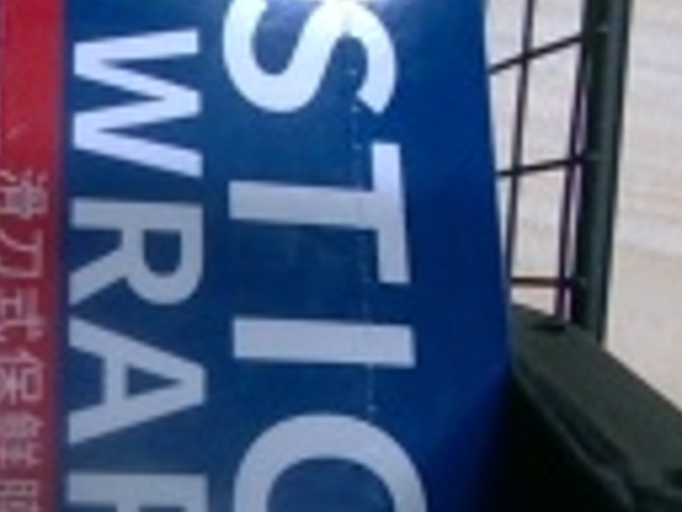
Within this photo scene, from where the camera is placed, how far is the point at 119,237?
8.1 cm

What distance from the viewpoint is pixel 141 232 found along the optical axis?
0.268 feet

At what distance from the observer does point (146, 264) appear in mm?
81

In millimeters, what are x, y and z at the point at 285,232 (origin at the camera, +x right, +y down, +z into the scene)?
(-4, -2, 86)

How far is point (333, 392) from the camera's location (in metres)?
0.083

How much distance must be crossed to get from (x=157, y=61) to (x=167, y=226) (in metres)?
0.013

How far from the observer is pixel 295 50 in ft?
0.297

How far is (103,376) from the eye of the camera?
78 mm

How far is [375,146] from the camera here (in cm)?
9.0

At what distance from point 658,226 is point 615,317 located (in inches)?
0.69

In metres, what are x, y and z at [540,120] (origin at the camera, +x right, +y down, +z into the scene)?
(0.032, -0.023, 0.212)

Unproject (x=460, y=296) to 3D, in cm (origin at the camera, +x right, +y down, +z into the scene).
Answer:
(0.8, 0.3, 8.9)

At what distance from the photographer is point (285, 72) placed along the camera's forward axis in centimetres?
9.0

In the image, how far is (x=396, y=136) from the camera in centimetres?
9.1

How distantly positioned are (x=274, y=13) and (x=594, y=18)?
0.049 metres

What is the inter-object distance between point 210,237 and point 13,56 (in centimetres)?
2.0
